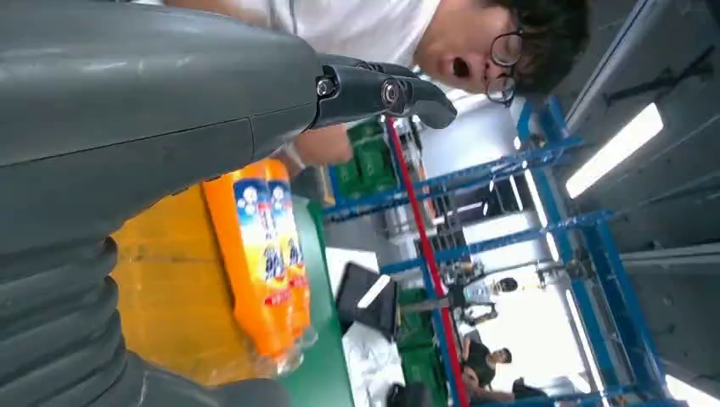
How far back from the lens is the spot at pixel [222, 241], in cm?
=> 45.8
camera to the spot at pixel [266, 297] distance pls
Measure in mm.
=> 459
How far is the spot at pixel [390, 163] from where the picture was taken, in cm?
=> 272.3
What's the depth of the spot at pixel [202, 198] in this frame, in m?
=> 0.483
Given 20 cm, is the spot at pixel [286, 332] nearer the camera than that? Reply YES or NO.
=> NO
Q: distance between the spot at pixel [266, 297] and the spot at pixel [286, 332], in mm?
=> 64
